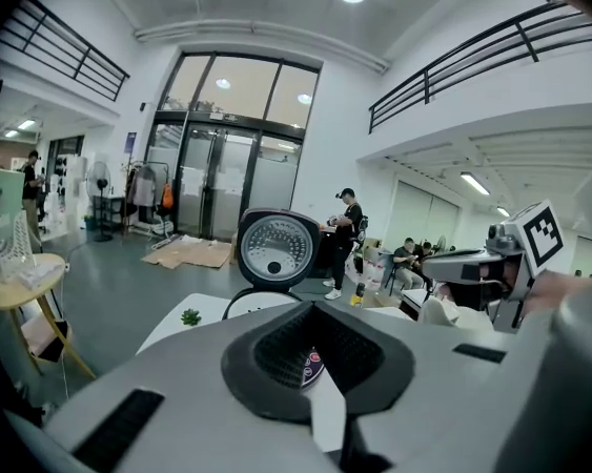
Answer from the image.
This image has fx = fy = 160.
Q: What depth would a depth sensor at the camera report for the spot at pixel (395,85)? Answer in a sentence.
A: The camera sees the spot at pixel (395,85) at a depth of 2.0 m.
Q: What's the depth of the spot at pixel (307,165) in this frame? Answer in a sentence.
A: From the viewpoint of this photo, the spot at pixel (307,165) is 2.9 m away.
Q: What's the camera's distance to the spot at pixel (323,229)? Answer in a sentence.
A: Judging by eye, the spot at pixel (323,229) is 2.6 m from the camera.
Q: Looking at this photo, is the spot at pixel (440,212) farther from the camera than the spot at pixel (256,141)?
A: yes
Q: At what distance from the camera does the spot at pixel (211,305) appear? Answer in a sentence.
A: Along the camera's viewing axis, the spot at pixel (211,305) is 0.6 m out.
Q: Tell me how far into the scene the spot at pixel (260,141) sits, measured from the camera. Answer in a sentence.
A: Judging by eye, the spot at pixel (260,141) is 2.9 m from the camera.
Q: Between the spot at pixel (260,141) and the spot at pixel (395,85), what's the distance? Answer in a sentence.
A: Measured in 3D, the distance from the spot at pixel (260,141) to the spot at pixel (395,85) is 3.0 m.
